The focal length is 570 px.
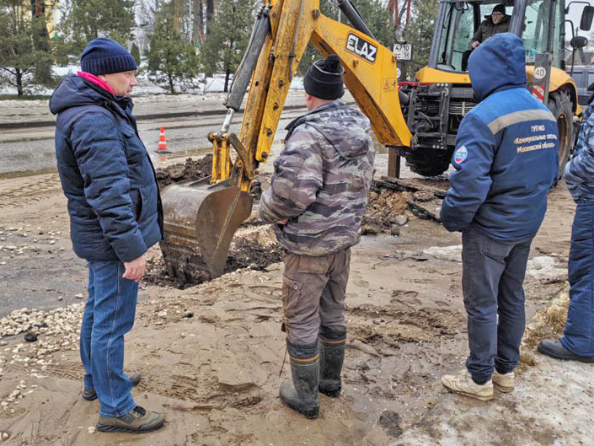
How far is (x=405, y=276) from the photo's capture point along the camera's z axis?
18.6 ft

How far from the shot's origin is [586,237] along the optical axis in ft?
12.3

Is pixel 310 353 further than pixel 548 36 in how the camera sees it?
No

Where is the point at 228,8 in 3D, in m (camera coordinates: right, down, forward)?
(-2.93, -9.20, 24.40)

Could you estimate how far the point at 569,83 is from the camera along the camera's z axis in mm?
8989

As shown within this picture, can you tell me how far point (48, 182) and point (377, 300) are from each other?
21.7 ft

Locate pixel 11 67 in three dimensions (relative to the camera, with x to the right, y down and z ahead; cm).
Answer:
(-1011, -553, 2038)

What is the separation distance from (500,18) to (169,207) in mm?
5524

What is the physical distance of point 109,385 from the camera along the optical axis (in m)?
3.00

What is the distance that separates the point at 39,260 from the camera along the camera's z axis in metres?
5.92

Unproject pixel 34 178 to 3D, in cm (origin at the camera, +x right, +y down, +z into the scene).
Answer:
(-443, -76, 973)

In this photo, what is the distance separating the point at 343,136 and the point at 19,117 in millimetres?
16915

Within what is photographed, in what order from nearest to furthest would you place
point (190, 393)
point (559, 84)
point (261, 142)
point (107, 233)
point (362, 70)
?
1. point (107, 233)
2. point (190, 393)
3. point (261, 142)
4. point (362, 70)
5. point (559, 84)

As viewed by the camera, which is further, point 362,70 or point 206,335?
point 362,70

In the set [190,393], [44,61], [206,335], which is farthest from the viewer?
[44,61]

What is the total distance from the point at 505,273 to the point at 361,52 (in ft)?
10.7

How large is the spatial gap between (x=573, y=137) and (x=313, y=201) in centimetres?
819

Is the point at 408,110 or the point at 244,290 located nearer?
the point at 244,290

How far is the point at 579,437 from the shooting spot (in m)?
3.08

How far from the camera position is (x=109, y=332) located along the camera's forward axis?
2.97m

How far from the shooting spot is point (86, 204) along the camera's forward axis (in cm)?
284

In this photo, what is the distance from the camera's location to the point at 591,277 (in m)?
3.75

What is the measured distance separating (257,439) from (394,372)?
1200 millimetres
